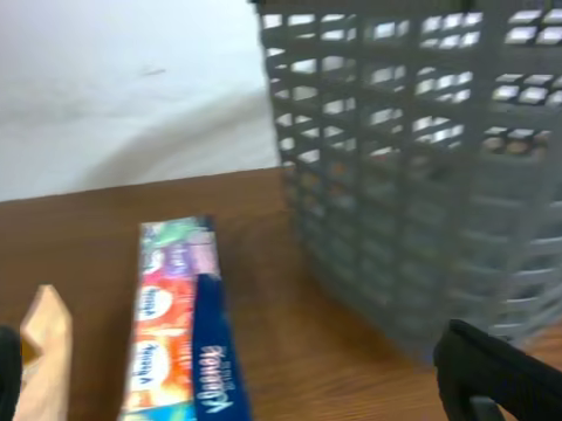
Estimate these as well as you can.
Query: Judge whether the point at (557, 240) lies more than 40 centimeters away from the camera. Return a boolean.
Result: false
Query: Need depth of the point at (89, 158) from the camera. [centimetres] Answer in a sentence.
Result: The camera is separated from the point at (89, 158) by 55.8 centimeters.
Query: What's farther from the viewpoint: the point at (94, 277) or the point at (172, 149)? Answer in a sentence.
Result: Seen from the camera, of the point at (94, 277) and the point at (172, 149) the further one is the point at (172, 149).
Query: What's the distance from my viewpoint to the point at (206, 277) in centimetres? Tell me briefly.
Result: The depth at the point at (206, 277) is 30.0 centimeters.
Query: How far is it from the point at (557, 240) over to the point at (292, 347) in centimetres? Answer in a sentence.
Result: Between the point at (557, 240) and the point at (292, 347), the distance is 19.8 centimeters.
